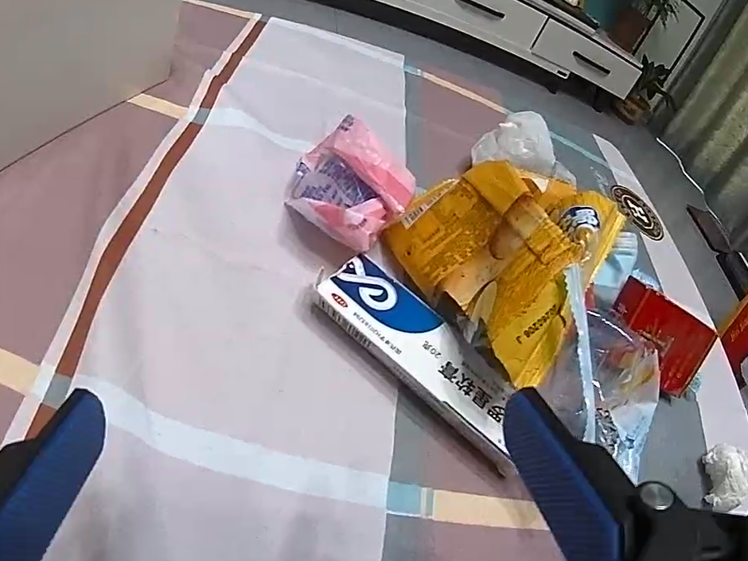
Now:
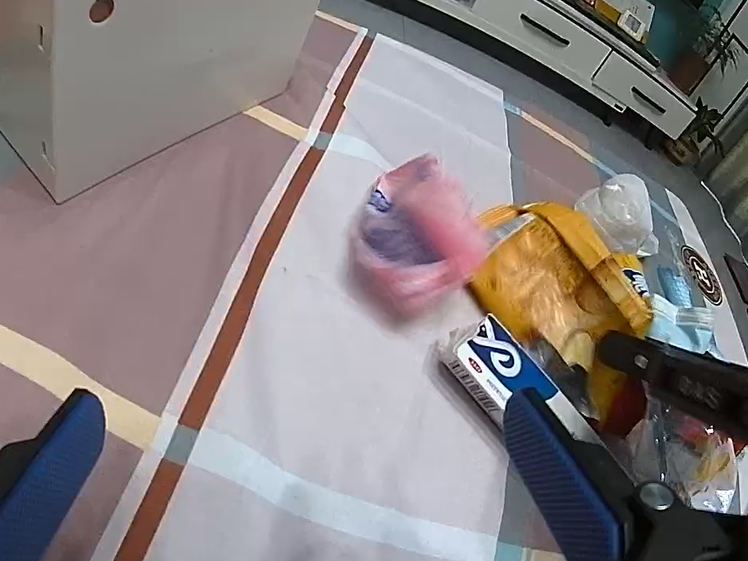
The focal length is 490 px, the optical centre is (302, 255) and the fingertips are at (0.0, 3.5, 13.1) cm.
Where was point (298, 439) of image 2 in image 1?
[165, 380]
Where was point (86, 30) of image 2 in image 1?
out of view
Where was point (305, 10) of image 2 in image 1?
out of view
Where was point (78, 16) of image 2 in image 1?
out of view
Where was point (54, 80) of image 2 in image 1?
out of view
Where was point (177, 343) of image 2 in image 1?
[53, 301]
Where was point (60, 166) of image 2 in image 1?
out of view
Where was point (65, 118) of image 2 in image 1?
out of view
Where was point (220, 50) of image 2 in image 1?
[91, 46]
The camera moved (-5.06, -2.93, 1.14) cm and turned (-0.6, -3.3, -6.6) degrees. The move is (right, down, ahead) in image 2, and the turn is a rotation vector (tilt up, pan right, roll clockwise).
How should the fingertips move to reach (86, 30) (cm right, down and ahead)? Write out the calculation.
Same point in image 1: out of view, so can't triangulate
Depth by eye ≈ 15.5 cm
Right of the camera ≈ -8.0 cm
Down from the camera ≈ -8.3 cm
From the fingertips = (right, down, depth) - fingertips = (-8.0, -8.3, 15.5) - (0.0, 3.5, 13.1) = (-8.0, -11.8, 2.4) cm
If I closed now, would that point be between the fingertips? no
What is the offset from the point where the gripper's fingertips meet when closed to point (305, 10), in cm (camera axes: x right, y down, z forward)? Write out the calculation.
Same point in image 1: out of view, so can't triangulate
Depth by eye ≈ 26.6 cm
Right of the camera ≈ 0.2 cm
Down from the camera ≈ -14.6 cm
From the fingertips = (right, down, depth) - fingertips = (0.2, -14.6, 26.6) - (0.0, 3.5, 13.1) = (0.2, -18.1, 13.5) cm
If I closed now, would that point be between the fingertips? no
